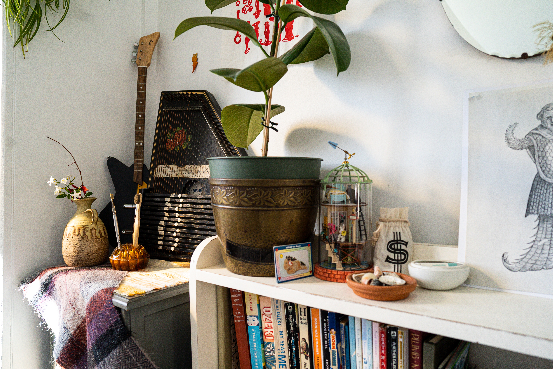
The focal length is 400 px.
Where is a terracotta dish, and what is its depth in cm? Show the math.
Pixel: (383, 289)
Edge pixels: (348, 286), (414, 289)
Size in pixels = sqrt((414 - 348)^2 + (289 - 286)^2) = 66 px
True size: about 11.5 cm
Distance from the camera = focal length * true size / size in pixels = 400 * 11.5 / 66 = 69.7 cm
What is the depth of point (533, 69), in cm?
77.7
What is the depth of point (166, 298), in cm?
99.8
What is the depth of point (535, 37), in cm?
76.3
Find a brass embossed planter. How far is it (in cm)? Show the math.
Pixel: (261, 219)
Edge pixels: (220, 242), (318, 187)
Size in pixels = sqrt((318 - 220)^2 + (242 - 187)^2) = 112 px
True size: about 23.7 cm
Distance from the camera = focal length * true size / size in pixels = 400 * 23.7 / 112 = 84.6 cm
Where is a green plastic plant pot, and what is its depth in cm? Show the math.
Pixel: (265, 167)
Edge pixels: (209, 167), (320, 167)
Size in pixels = 320 - 209 = 111 px
True size: about 23.2 cm
Distance from the camera = focal length * true size / size in pixels = 400 * 23.2 / 111 = 83.6 cm
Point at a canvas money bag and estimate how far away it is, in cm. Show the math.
Pixel: (393, 240)
Edge pixels: (392, 208), (393, 271)
Size in pixels = sqrt((393 - 392)^2 + (271 - 208)^2) = 63 px
True size: about 13.2 cm
Distance from the camera = focal length * true size / size in pixels = 400 * 13.2 / 63 = 83.8 cm
